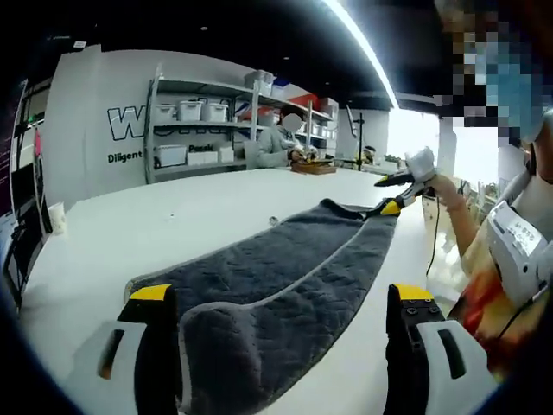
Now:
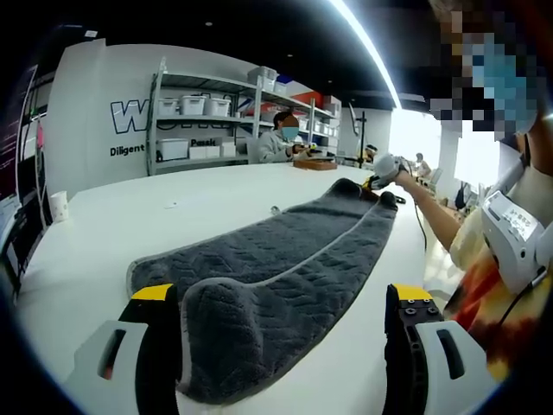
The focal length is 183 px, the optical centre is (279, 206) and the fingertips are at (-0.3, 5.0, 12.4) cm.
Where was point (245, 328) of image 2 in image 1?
[243, 354]
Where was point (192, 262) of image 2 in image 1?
[189, 280]
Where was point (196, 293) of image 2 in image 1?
[193, 318]
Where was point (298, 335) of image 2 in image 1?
[297, 357]
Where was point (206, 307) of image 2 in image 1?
[203, 333]
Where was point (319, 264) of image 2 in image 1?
[318, 280]
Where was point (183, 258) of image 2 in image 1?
[181, 276]
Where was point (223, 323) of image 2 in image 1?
[220, 350]
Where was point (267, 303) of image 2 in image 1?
[265, 324]
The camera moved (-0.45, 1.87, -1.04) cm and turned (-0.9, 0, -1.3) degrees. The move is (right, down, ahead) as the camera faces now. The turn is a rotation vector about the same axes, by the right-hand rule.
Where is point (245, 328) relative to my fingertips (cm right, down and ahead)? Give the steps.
Match in image 1: (243, 354)
Lens distortion: too large to triangulate
Depth by eye ≈ 13.3 cm
Right of the camera ≈ -3.0 cm
Down from the camera ≈ 10.6 cm
From the fingertips = (right, down, depth) - fingertips = (-3.0, 10.6, 13.3) - (-0.3, 5.0, 12.4) = (-2.7, 5.6, 0.9) cm
Would the fingertips close on that exact spot? no
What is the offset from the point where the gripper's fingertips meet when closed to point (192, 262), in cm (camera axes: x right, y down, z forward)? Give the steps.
Match in image 1: (189, 280)
Lens distortion: too large to triangulate
Depth by eye ≈ 23.8 cm
Right of the camera ≈ -12.9 cm
Down from the camera ≈ 8.2 cm
From the fingertips = (right, down, depth) - fingertips = (-12.9, 8.2, 23.8) - (-0.3, 5.0, 12.4) = (-12.6, 3.2, 11.4) cm
Would the fingertips close on that exact spot? no
